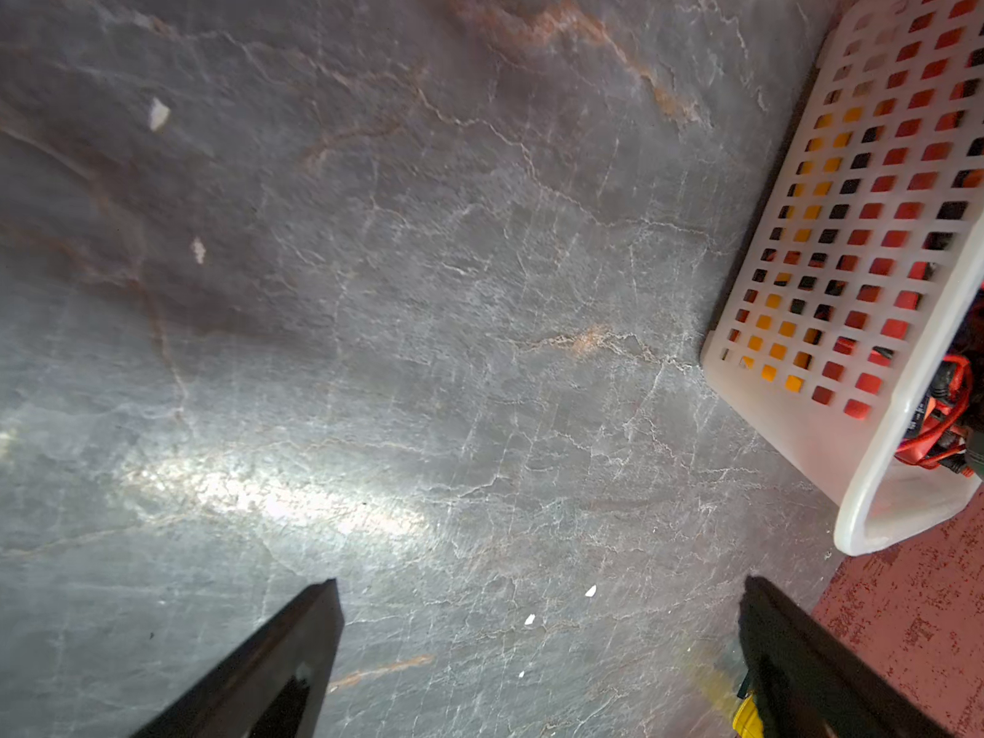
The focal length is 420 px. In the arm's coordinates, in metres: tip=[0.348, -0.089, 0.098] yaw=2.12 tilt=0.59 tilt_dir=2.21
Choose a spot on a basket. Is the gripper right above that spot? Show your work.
Basket: pixel (949, 83)
Spot straight below the gripper: (414, 425)
Gap right in the picture ≈ 0.195 m
Gap up in the picture ≈ 0.113 m
Picture right, in the arm's axes = (cos(yaw), sin(yaw)) = (cos(2.12), sin(2.12)) = (-0.522, 0.853)
Picture up, in the arm's axes = (-sin(yaw), cos(yaw)) = (-0.853, -0.522)
Move = gap right × picture right + gap up × picture up = 0.195 × (-0.522, 0.853) + 0.113 × (-0.853, -0.522) = (-0.198, 0.107) m
Target = tip + move = (0.348, -0.089) + (-0.198, 0.107) = (0.150, 0.018) m
Length of the move = √((-0.198)² + 0.107²) = 0.225 m
Lined up (within 0.02 m)? 0.225 ≥ 0.02, so no
